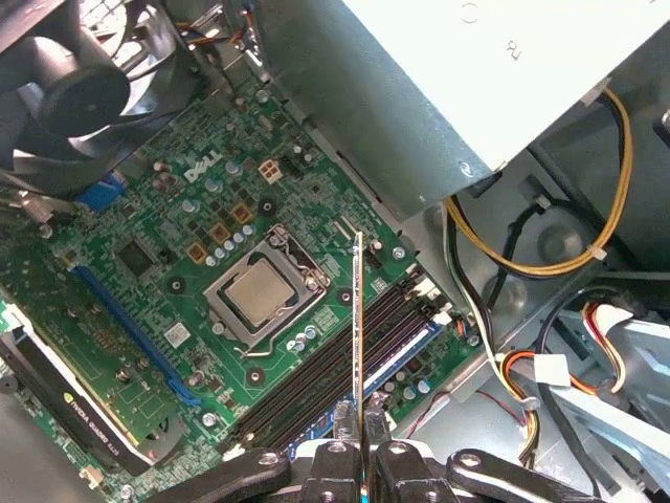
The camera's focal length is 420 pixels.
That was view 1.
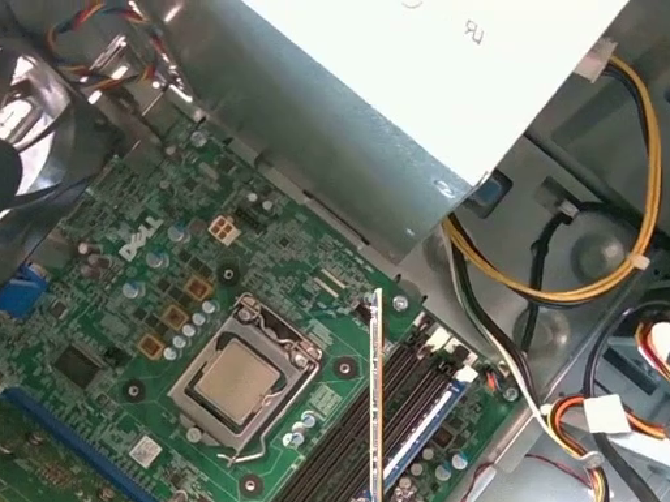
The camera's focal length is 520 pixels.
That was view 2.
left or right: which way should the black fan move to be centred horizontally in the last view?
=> right
